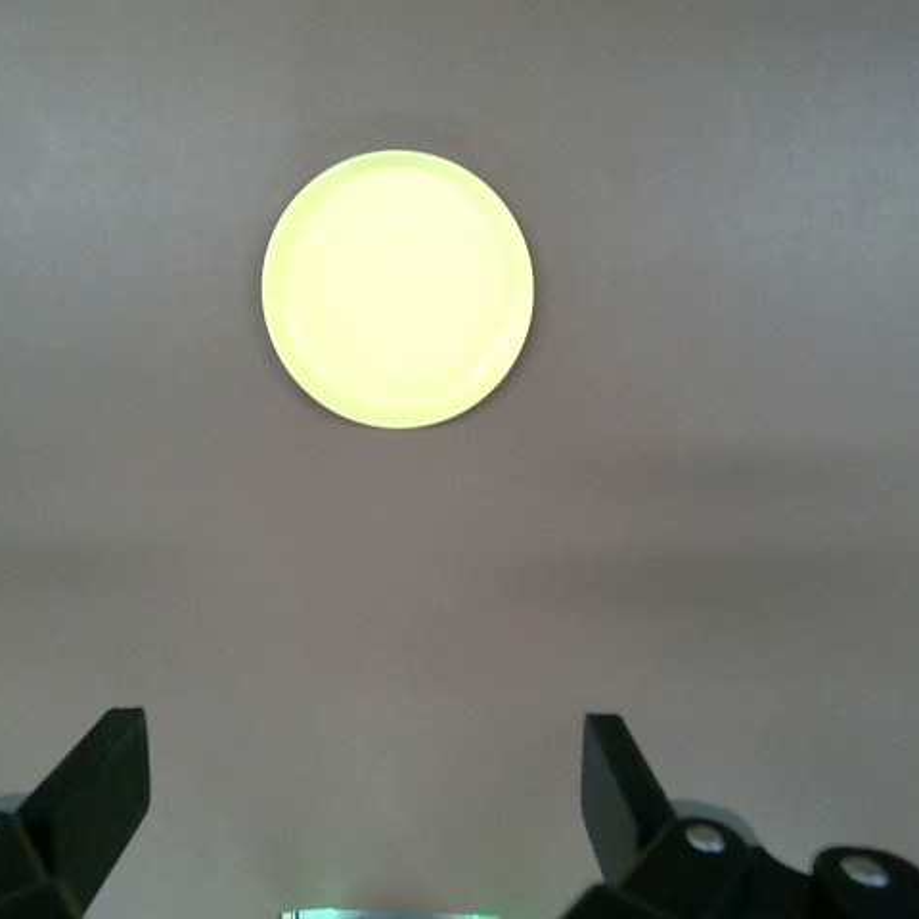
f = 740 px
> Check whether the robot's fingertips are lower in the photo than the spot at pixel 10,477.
Yep.
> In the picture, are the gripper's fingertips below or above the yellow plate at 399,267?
Below.
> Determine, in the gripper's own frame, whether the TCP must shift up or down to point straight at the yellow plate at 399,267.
Up.
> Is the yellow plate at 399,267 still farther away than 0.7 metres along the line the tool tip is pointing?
Nope.
